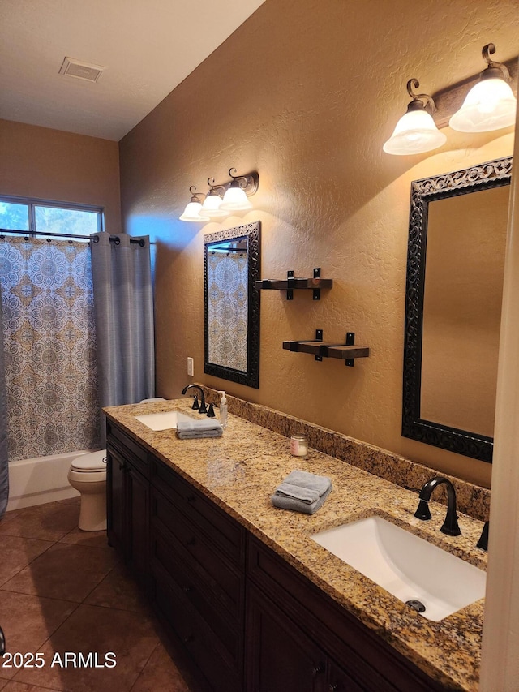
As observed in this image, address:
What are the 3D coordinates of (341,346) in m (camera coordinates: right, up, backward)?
(0.32, 0.00, -1.80)

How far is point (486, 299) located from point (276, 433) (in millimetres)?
1178

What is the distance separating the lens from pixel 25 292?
132 inches

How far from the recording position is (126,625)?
7.07 ft

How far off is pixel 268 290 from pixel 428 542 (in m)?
1.36

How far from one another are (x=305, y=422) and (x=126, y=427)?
0.89 metres

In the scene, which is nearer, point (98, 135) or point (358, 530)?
point (358, 530)

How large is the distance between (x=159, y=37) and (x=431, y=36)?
1658 millimetres

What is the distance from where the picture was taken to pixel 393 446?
163cm

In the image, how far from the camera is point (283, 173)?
213 centimetres

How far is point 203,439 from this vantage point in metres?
2.10

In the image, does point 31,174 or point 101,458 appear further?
point 31,174

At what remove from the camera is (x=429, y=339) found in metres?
1.48

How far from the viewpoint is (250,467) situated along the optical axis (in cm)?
173

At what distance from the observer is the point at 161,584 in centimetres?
202

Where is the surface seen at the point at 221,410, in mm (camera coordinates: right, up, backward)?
(-190, -324, -2328)

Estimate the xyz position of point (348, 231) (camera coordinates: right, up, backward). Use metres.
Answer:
(0.34, 0.44, -1.78)

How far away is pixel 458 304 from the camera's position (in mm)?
1382

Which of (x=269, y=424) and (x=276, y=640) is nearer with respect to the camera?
(x=276, y=640)

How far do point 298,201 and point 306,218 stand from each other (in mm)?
101

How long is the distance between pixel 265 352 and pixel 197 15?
170 cm

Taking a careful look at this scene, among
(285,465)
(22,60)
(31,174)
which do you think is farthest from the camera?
(31,174)

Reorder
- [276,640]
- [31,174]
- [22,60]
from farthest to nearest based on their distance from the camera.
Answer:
[31,174], [22,60], [276,640]
